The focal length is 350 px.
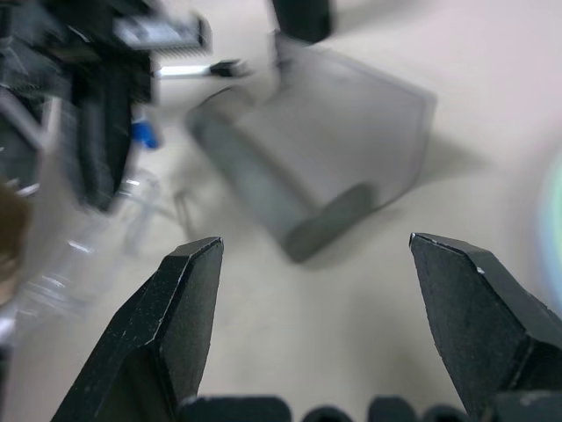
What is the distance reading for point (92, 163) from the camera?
15.7 centimetres

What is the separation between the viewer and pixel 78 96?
0.161 metres

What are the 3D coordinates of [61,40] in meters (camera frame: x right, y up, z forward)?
(-0.091, 0.072, 0.144)

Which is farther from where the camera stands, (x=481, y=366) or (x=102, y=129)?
(x=102, y=129)

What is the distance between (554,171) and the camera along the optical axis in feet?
0.573

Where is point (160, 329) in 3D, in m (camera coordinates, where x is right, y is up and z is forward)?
(-0.021, -0.021, 0.061)

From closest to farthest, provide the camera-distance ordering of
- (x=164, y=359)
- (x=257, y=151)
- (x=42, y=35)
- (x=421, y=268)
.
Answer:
(x=164, y=359)
(x=421, y=268)
(x=42, y=35)
(x=257, y=151)

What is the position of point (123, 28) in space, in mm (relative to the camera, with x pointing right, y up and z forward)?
(-69, 83, 154)

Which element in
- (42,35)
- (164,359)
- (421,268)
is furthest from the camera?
(42,35)

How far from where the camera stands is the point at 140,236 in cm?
21.4

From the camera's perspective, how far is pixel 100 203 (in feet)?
0.509

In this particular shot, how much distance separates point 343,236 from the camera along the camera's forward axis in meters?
0.180

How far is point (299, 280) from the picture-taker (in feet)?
0.559

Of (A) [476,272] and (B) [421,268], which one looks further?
(B) [421,268]

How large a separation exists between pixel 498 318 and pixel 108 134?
0.519 feet

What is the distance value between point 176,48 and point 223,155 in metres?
0.065

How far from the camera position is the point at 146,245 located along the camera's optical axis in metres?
0.208

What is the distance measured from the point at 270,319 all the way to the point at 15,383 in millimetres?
133

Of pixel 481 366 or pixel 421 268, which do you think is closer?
pixel 481 366

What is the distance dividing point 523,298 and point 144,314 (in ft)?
0.234

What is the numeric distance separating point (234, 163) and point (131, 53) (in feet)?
0.244

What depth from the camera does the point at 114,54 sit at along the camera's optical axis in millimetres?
156

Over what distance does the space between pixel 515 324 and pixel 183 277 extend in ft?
0.208
